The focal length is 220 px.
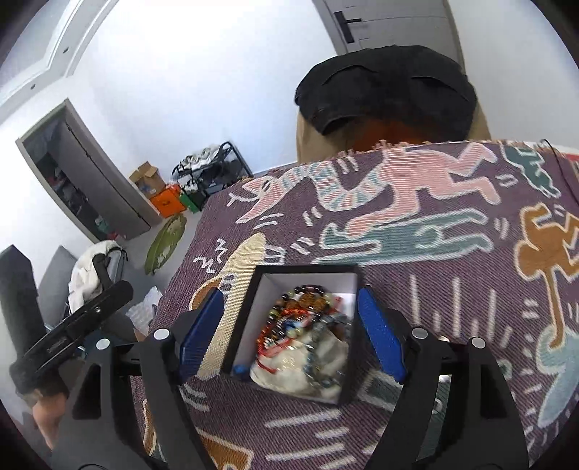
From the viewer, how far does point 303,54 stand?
110.7cm

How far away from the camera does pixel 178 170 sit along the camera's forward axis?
1.743 metres

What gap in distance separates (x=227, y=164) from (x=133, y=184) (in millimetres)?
1356

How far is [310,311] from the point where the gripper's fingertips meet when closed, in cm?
7.8

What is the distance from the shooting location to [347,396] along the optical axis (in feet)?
0.503

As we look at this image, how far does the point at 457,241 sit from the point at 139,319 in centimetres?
142.5

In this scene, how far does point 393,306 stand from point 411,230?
0.099m

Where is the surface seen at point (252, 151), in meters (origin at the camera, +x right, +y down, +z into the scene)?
(-0.316, -0.674, 1.777)

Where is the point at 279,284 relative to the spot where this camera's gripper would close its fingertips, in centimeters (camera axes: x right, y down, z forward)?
(-1.2, 2.0, 10.3)

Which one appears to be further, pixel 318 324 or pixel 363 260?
pixel 363 260

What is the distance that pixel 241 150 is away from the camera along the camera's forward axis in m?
1.778

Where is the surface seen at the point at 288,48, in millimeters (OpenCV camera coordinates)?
(-11, -1195, 1086)

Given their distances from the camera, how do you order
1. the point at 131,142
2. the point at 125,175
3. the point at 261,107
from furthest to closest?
the point at 125,175 → the point at 131,142 → the point at 261,107

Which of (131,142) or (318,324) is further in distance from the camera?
(131,142)

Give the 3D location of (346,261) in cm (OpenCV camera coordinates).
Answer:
(6.5, 3.5, 25.2)

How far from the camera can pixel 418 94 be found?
37.3 centimetres

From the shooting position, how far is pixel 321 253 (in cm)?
27.4

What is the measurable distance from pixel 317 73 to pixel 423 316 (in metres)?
0.578

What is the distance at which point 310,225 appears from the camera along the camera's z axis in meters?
0.315

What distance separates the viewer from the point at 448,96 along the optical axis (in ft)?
1.100

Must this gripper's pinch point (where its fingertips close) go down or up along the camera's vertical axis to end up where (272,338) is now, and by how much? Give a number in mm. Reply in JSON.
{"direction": "down", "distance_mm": 62}

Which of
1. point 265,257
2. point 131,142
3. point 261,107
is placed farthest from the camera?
point 131,142

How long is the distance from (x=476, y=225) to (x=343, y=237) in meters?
0.177

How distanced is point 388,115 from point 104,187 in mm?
2956

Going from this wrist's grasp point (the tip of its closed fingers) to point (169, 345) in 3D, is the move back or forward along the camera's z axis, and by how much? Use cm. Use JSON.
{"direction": "back", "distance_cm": 6.0}

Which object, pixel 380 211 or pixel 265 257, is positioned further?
pixel 265 257

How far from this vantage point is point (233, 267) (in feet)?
1.052
